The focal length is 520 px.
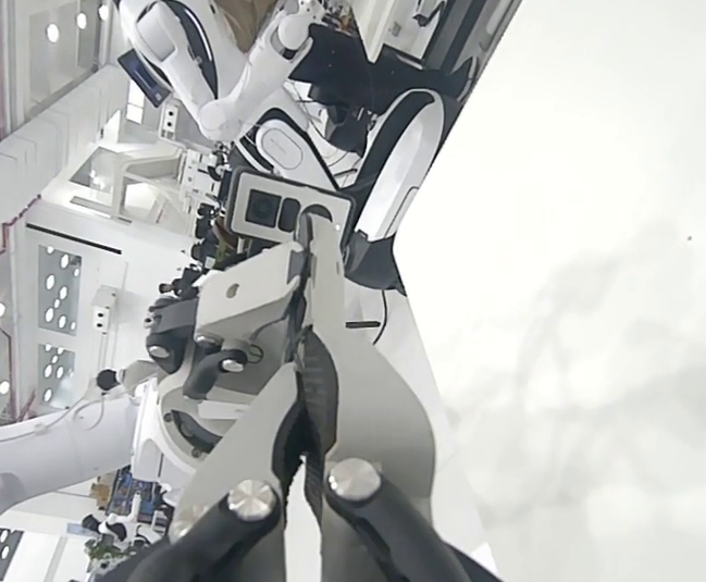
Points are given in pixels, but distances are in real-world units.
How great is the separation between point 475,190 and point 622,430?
26.6cm

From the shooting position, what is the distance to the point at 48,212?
531.4 cm

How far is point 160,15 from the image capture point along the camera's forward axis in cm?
142.9

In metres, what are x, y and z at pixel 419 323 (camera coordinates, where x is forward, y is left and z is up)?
(0.476, -0.064, -0.034)

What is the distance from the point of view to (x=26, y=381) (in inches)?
218.40

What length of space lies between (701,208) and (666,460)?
120mm

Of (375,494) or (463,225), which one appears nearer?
(375,494)

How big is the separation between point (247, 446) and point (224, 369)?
0.281 ft

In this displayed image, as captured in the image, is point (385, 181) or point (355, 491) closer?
point (355, 491)

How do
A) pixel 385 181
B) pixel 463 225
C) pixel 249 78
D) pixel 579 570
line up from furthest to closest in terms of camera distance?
1. pixel 385 181
2. pixel 249 78
3. pixel 463 225
4. pixel 579 570

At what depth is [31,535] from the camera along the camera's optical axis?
168.63 inches

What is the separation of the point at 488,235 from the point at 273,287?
0.306 meters

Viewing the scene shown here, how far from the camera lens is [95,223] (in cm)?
542.1

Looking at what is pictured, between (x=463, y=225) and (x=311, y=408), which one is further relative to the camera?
(x=463, y=225)

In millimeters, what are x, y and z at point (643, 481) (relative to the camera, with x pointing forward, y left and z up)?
(225, -134, -89)

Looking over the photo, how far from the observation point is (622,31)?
35.5 cm

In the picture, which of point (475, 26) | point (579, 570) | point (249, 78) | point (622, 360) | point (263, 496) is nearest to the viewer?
point (263, 496)

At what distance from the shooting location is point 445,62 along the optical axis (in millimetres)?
2374

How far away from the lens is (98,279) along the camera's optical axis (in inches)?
216.08

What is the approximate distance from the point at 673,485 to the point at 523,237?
0.203 m

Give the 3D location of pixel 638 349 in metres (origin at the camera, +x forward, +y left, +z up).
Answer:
(0.256, -0.142, -0.032)

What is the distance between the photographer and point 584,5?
40.4cm

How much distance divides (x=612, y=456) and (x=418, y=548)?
0.216 meters
